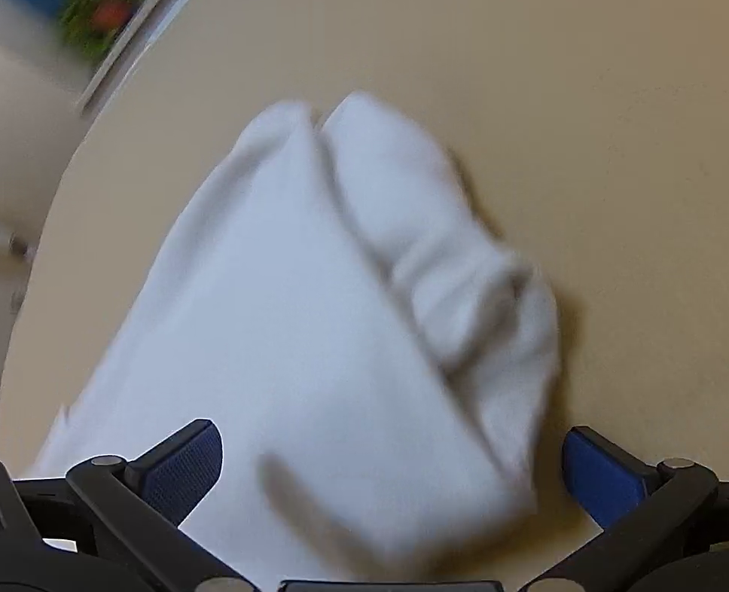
Operator: Quick one: pixel 493,16 or pixel 106,330, which is farther out from the camera?
Robot: pixel 106,330
Operator: Tell me how far into the scene pixel 114,47 sits, measured from the camera. In millimeters, please.
Robot: 1903
Operator: Where along the depth axis is pixel 669,537, counting from the camera? In millimeters, please.
Robot: 65
Operator: which is deeper pixel 465,39 or pixel 18,7
Robot: pixel 18,7
Operator: please estimate depth for pixel 479,192
In millimeters, please.
Robot: 208
Operator: How far off is pixel 114,47 from pixel 479,192? In millimeters, please.
Robot: 2193
Operator: dist pixel 669,537 to pixel 465,39? In millimeters, please.
Robot: 258
